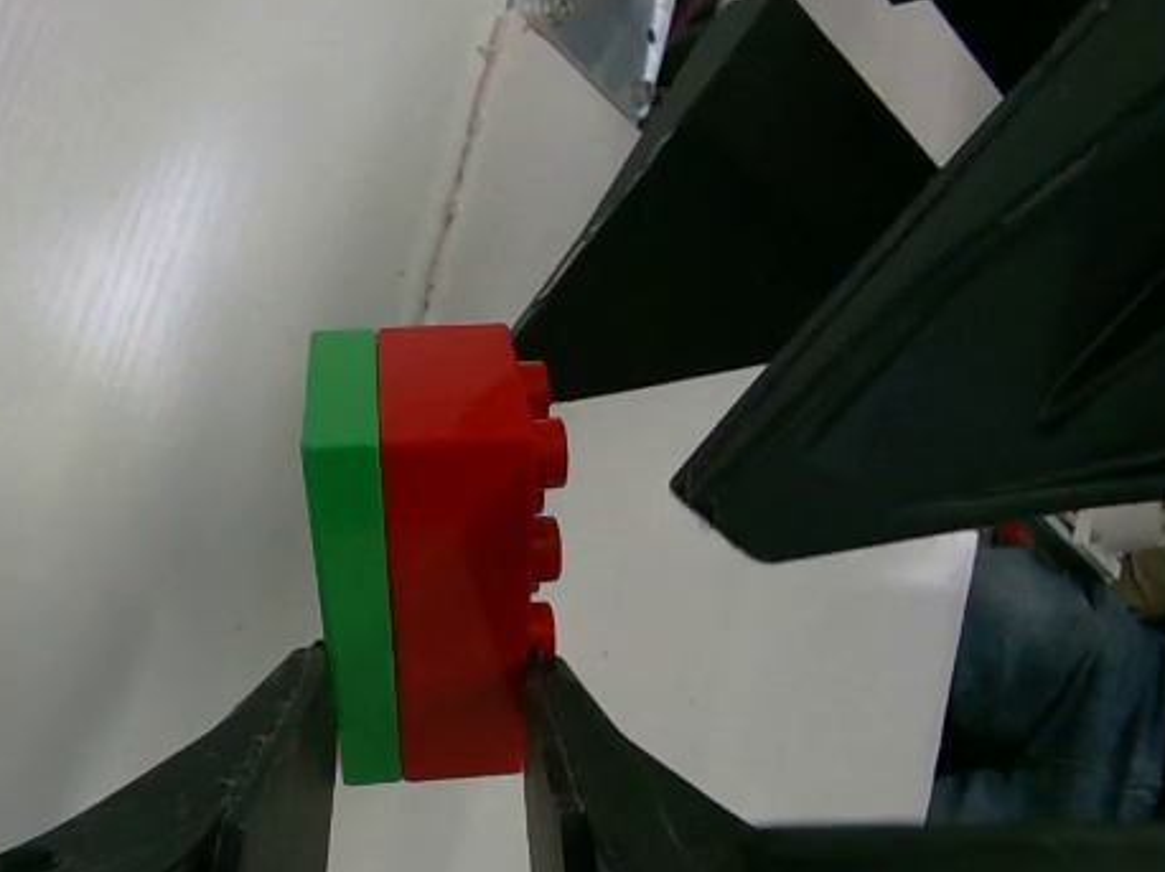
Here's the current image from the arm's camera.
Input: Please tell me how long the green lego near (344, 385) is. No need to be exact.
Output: About 7 centimetres
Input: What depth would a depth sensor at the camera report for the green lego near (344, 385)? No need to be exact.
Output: About 13 centimetres
